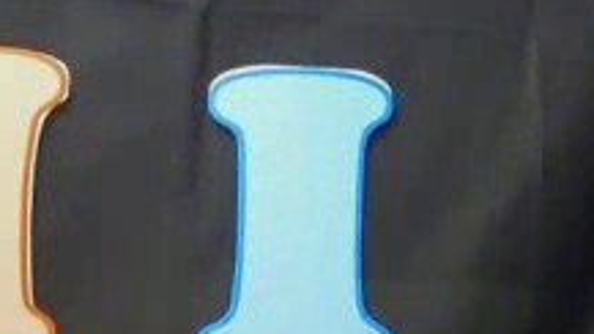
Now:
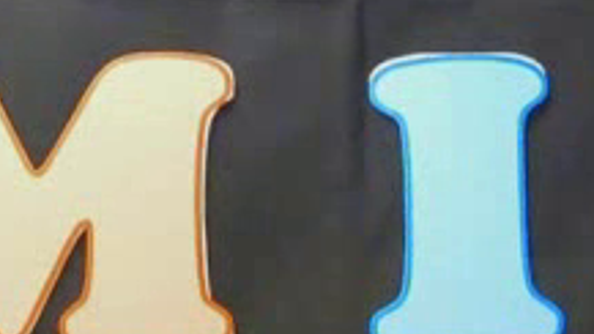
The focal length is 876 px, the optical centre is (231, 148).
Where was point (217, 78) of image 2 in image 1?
[52, 77]
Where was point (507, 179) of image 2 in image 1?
[345, 198]
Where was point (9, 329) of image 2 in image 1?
out of view
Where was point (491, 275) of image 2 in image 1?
[323, 295]
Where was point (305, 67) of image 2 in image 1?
[144, 70]
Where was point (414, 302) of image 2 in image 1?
[243, 319]
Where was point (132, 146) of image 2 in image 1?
out of view
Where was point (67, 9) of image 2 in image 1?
out of view
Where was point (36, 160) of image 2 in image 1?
out of view
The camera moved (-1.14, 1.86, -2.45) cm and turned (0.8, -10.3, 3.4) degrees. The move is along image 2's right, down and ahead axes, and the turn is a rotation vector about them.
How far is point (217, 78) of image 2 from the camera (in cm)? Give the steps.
In image 1: (52, 77)
Lens distortion: too large to triangulate
Depth ≈ 79.8 cm
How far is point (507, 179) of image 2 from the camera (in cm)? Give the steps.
In image 1: (345, 198)
Lens distortion: too large to triangulate
Depth ≈ 77.2 cm
